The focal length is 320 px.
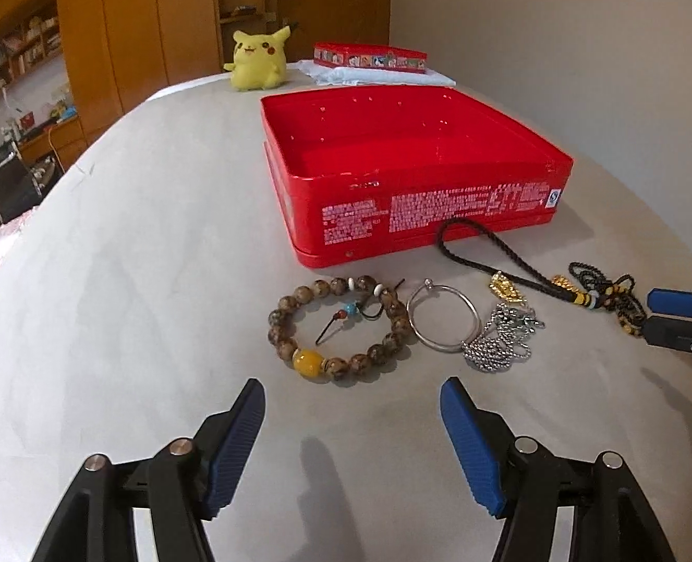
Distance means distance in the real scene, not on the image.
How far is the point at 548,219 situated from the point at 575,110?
1.082m

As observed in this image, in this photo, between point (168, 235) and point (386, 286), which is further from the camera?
point (168, 235)

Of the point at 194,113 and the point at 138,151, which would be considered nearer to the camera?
the point at 138,151

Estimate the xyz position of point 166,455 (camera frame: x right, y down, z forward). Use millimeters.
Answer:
(-47, 44, 63)

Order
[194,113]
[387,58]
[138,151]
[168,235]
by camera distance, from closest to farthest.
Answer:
[168,235] → [138,151] → [194,113] → [387,58]

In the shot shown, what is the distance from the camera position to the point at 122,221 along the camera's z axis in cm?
26.2

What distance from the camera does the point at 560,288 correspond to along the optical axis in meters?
0.194

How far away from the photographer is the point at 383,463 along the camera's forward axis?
4.97 inches

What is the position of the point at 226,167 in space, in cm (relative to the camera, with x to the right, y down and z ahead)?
(-13.3, -12.7, 32.3)

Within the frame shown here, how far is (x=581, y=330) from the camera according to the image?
0.571 feet

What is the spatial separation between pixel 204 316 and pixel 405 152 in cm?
28.5

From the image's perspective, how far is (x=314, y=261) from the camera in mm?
208

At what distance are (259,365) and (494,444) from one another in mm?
125

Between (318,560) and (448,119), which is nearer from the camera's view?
(318,560)

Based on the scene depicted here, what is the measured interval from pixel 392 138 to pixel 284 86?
411 mm

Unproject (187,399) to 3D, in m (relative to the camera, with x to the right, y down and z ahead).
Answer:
(-0.084, 0.061, 0.146)

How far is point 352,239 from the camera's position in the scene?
0.205 meters

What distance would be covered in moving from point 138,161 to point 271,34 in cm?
237.5

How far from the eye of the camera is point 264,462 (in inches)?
4.94

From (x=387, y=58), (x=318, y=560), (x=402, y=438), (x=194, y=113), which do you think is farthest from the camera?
(x=387, y=58)

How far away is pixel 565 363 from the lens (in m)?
0.158

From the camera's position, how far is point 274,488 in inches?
4.61
